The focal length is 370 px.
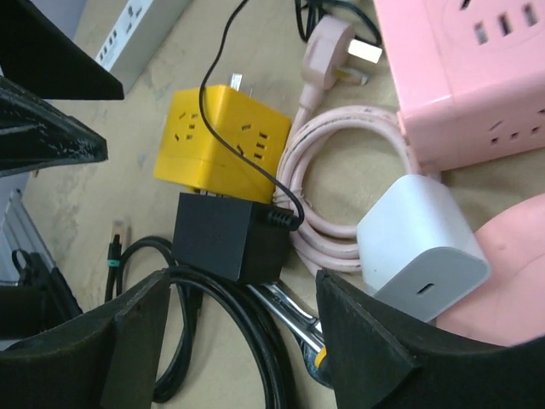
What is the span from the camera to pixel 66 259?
43.7 centimetres

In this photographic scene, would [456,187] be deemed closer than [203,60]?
Yes

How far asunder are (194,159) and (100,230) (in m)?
0.244

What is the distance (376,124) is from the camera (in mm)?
188

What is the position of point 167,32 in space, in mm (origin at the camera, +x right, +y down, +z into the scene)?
(-108, -175, 372)

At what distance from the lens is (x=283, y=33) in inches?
10.46

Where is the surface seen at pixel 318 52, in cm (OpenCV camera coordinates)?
(2.4, -8.1, 19.9)

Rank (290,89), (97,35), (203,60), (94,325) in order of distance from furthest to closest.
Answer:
(97,35)
(203,60)
(290,89)
(94,325)

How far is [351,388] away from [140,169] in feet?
1.022

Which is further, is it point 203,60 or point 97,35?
point 97,35

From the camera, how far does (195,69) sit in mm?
328

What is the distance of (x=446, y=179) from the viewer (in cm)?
17.9

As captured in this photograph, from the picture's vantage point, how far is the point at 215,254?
19.8 cm

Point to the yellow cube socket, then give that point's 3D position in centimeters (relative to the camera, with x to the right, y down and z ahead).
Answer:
(222, 175), at (-2.8, -1.6, 20.5)

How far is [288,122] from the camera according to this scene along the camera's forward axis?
0.234 m

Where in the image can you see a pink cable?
(323, 162)

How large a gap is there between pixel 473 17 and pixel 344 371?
0.381 feet

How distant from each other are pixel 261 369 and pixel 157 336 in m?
0.109

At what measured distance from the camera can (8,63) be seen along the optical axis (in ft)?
0.748
